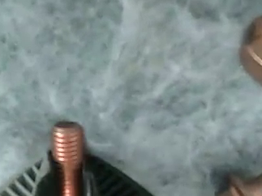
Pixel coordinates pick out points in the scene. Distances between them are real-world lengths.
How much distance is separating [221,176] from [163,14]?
0.182ft

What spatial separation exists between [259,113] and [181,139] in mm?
23

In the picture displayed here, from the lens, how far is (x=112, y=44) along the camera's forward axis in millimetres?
100

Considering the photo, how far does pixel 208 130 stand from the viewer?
0.372ft

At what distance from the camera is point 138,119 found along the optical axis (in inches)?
4.29

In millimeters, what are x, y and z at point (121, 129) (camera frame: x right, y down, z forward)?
(-3, 9, 110)

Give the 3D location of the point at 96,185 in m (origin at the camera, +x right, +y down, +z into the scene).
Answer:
(-0.010, 0.026, 0.105)

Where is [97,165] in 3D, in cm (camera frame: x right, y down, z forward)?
(-1.0, 2.1, 11.1)

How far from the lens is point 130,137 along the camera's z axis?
111 millimetres

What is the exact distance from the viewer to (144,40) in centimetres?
10.1

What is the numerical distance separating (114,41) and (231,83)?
3.6 cm

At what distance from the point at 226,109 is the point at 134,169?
3.3cm

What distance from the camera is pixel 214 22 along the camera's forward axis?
102 millimetres

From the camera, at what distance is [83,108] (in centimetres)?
10.7

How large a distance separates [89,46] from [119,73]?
1.1 cm

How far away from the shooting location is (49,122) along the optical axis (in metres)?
0.108

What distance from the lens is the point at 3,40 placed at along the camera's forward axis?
0.099 meters
